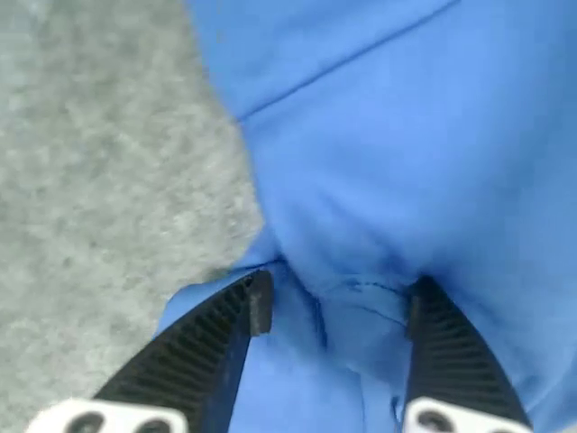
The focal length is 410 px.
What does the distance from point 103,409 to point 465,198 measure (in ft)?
0.308

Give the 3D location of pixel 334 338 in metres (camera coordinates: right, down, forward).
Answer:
(0.016, 0.040, 0.131)

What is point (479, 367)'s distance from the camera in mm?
87

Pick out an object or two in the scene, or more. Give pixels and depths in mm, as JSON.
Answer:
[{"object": "blue shirt", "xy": [406, 136], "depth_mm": 102}]

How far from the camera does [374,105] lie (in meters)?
0.100

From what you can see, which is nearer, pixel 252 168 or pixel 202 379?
pixel 202 379

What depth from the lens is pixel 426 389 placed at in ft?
0.272

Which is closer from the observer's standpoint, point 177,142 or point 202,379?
point 202,379

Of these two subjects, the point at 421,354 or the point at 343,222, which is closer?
the point at 421,354

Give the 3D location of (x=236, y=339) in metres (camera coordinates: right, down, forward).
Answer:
(-0.012, 0.032, 0.102)

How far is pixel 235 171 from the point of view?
0.394ft

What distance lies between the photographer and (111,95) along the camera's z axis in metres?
0.111

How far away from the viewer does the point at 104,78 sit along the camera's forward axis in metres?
0.109

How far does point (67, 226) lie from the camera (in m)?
0.131

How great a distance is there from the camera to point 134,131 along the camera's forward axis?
115mm

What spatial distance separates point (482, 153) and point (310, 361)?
82 mm

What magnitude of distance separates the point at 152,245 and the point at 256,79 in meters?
0.066

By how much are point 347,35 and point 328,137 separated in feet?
0.079
